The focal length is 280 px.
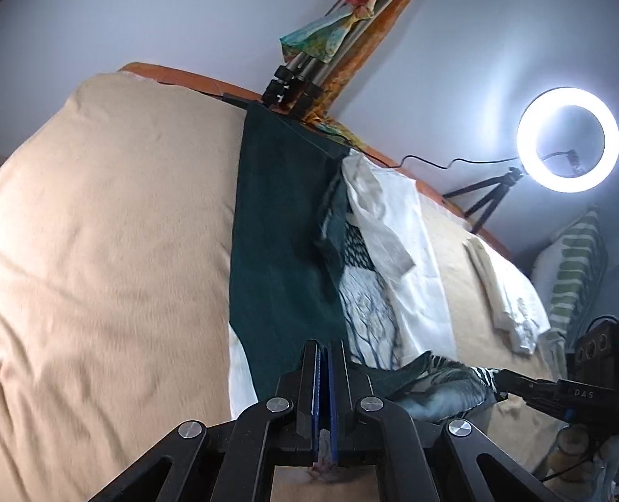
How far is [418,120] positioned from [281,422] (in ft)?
1.700

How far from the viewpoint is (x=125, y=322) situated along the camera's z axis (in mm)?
141

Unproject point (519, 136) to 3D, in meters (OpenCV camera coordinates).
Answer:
(0.394, -0.230, 0.396)

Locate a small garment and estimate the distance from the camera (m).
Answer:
(283,245), 0.236 m

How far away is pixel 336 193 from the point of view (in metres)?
0.305

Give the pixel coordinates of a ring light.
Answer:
[568,139]

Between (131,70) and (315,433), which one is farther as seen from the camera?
(131,70)

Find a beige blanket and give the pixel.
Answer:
[99, 245]

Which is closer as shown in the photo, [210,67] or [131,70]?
[131,70]

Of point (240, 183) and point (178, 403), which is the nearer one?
point (178, 403)

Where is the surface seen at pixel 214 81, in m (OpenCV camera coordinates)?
(-0.153, -0.270, 0.372)

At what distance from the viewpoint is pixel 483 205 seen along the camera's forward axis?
56.3 centimetres

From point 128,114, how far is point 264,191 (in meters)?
0.181

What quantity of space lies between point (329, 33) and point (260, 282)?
318 mm

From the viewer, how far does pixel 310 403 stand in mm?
73

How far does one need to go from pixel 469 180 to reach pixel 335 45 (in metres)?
0.424

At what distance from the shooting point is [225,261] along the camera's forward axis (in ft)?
0.666

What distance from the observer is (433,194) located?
21.98 inches

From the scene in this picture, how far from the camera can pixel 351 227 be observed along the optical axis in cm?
30.6

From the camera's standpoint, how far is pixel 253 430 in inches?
2.39
